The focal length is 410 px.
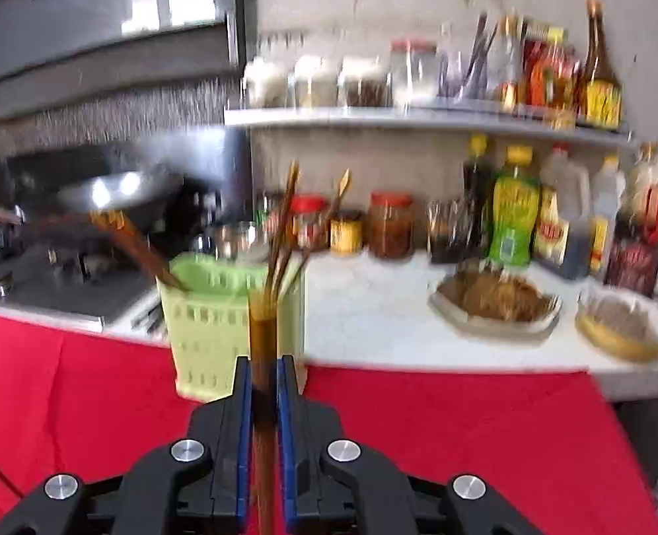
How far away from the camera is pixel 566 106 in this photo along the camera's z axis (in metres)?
0.632

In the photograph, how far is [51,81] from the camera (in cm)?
77.1

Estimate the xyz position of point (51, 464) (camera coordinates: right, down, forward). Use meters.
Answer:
(-0.260, 0.195, 0.293)

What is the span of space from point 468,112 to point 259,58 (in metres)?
0.433

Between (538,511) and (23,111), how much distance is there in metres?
1.296

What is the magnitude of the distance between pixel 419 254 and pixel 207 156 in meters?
0.507

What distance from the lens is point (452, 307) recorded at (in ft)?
1.891

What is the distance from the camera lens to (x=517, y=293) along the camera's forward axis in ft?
1.974

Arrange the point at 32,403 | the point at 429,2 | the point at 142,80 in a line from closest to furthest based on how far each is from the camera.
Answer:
the point at 32,403, the point at 429,2, the point at 142,80

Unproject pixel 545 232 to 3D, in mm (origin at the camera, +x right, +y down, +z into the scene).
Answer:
(447, -71, 749)

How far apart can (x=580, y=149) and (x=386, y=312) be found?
546mm

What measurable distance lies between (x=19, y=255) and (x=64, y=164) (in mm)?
276

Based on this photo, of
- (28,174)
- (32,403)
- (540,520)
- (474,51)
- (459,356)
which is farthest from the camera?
(28,174)

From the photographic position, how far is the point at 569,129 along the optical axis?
62.7 centimetres

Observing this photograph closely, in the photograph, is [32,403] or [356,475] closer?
[356,475]

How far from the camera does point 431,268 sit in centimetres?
78.4

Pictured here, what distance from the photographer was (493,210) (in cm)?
78.6

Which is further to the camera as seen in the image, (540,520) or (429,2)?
(429,2)

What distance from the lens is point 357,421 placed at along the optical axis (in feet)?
1.295

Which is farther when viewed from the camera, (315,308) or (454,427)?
(315,308)

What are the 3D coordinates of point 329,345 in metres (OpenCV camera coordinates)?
(0.002, 0.102, 0.532)

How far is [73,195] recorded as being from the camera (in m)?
0.792

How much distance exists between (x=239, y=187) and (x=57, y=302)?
0.458 m
